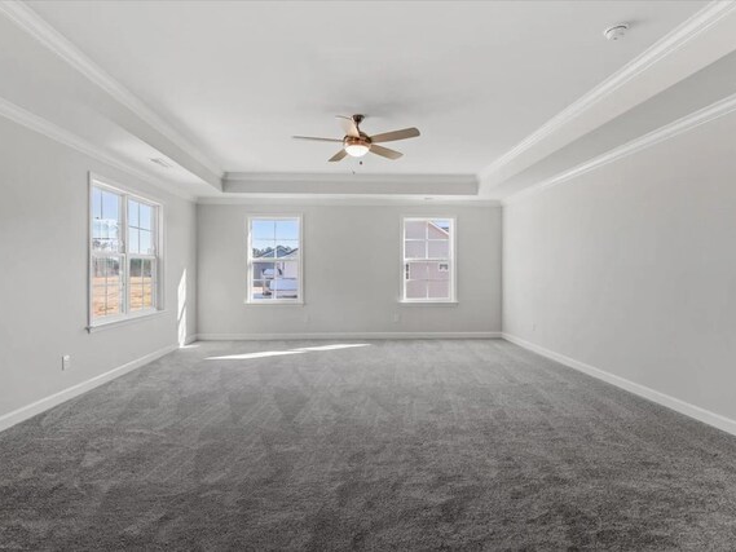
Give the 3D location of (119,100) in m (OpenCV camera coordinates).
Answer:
(-2.06, -1.46, 3.68)

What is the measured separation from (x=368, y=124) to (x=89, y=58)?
243 cm

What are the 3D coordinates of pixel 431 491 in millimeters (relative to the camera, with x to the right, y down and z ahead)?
(335, 1141, 2355)

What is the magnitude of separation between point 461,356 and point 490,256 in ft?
7.99

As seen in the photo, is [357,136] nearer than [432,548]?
No

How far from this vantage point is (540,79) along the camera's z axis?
347 centimetres

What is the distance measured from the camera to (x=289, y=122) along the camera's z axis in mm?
4458

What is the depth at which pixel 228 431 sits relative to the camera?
327cm

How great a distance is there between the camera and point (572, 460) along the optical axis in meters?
2.72

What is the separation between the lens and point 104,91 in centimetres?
345

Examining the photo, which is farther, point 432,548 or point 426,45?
point 426,45

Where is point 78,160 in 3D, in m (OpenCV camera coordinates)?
(-2.81, -1.12, 4.31)

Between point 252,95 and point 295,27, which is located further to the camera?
point 252,95

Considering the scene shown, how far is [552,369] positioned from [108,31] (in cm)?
532

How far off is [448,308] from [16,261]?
6.10 metres

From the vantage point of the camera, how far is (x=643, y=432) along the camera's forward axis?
127 inches

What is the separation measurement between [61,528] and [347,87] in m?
3.37

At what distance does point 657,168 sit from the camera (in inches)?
159

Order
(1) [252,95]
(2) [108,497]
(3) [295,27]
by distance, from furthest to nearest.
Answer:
(1) [252,95], (3) [295,27], (2) [108,497]

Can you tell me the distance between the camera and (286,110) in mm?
4141

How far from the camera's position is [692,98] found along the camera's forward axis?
3178mm

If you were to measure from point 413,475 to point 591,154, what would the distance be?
12.3 feet

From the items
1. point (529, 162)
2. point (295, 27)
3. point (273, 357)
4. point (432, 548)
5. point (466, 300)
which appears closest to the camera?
point (432, 548)
